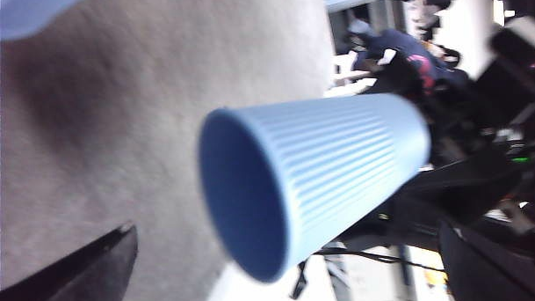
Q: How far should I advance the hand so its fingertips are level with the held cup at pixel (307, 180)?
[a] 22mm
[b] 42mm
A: [a]
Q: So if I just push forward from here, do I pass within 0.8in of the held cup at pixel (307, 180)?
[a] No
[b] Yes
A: [b]
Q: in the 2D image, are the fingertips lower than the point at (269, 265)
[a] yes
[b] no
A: [b]
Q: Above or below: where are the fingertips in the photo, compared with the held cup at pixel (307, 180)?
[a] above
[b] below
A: [b]
